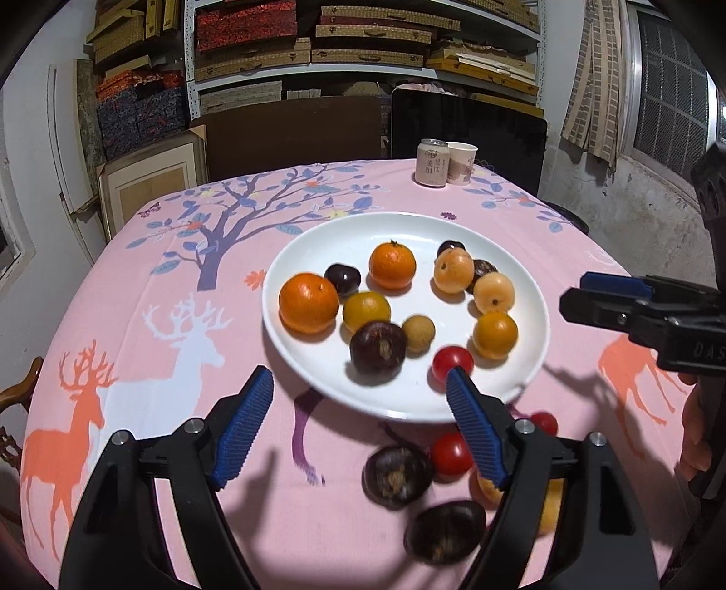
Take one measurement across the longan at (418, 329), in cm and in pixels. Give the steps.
Real size: about 3.0 cm
Endpoints: (414, 314), (425, 352)
Size in pixels = sqrt((425 - 414)^2 + (352 - 314)^2) = 40 px
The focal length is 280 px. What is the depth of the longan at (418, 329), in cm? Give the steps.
Distance = focal length * real size / size in pixels = 280 * 3.0 / 40 = 21.0 cm
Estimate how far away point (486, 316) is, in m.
0.200
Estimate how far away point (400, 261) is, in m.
0.249
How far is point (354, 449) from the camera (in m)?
0.166
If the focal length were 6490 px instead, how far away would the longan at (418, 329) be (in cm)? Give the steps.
Distance = focal length * real size / size in pixels = 6490 * 3.0 / 40 = 486.8 cm
